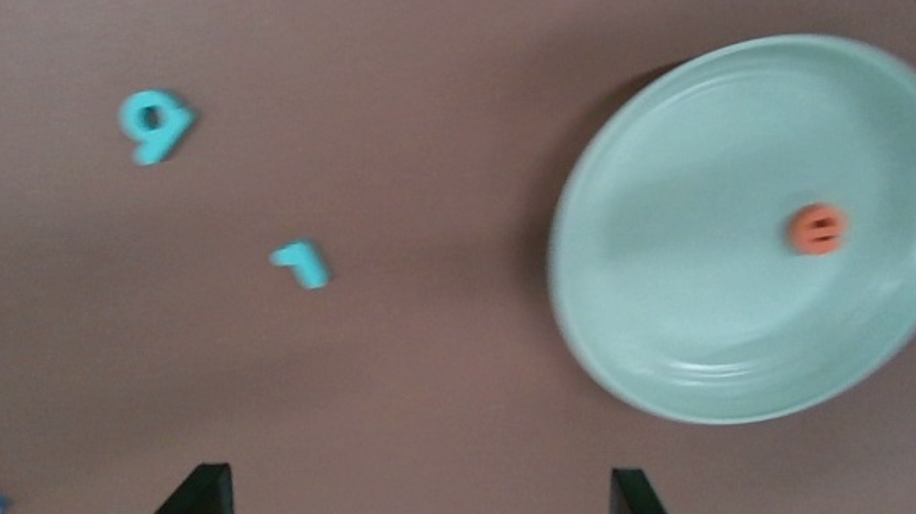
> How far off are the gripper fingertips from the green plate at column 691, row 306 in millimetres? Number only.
223
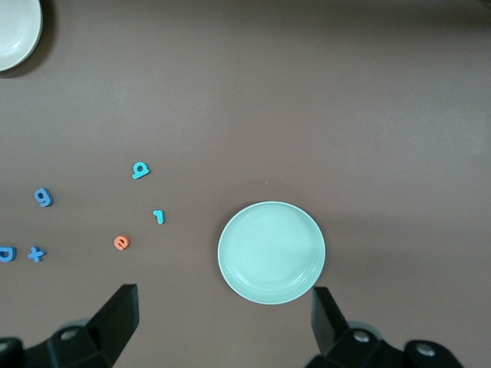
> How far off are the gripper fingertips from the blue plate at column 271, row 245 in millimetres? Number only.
409
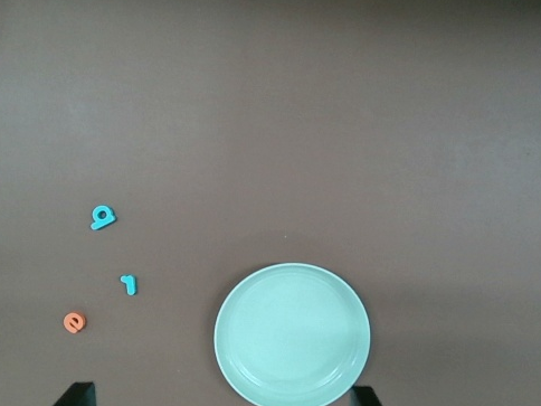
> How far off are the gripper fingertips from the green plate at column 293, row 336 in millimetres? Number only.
415
